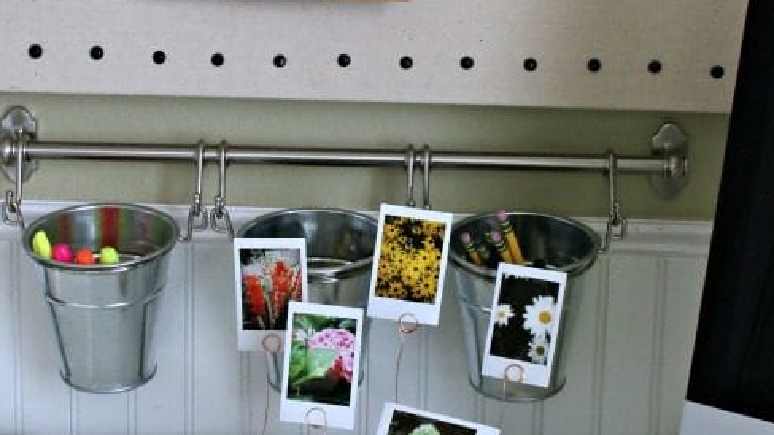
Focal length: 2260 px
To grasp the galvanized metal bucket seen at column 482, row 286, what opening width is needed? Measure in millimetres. Roughly 99 mm.
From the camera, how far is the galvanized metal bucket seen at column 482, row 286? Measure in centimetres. Roughly 165.8 cm.
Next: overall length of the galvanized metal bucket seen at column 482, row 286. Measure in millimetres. Roughly 141 mm.
